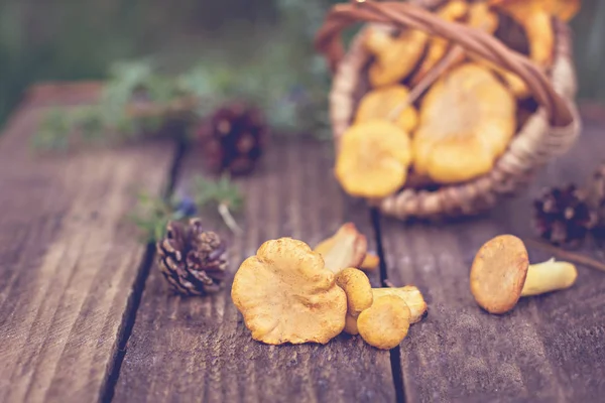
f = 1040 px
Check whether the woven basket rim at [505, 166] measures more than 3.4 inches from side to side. Yes.
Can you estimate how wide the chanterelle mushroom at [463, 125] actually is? 2.7 inches.
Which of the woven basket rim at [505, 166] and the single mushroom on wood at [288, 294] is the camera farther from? The woven basket rim.
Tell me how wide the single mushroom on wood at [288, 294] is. 2.3 inches.
